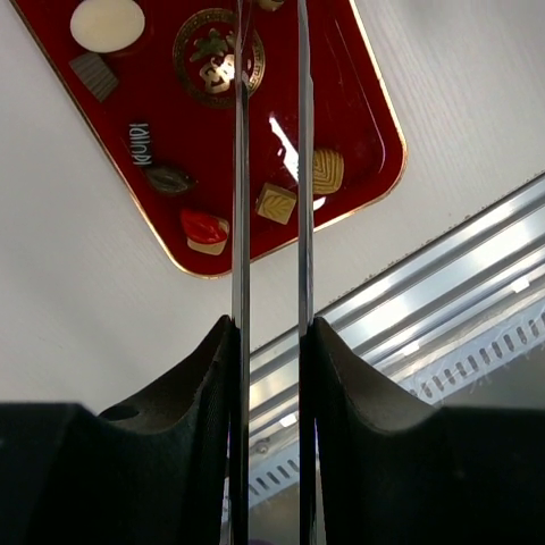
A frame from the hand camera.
On which side of the gripper does the red tray near x=159, y=93 appear in the picture, right or left?
A: left
B: right
Answer: A
Which 3D move takes the chocolate near x=169, y=181 to the round gold emblem near x=204, y=44, stated as camera left/right, up/down and forward/back distances?
A: 1.0 inches left, 3.1 inches up, 0.7 inches back
B: 1.0 inches left, 3.1 inches down, 0.7 inches back
C: 1.0 inches right, 3.1 inches up, 0.7 inches back
D: 1.0 inches right, 3.1 inches down, 0.7 inches back
Answer: C
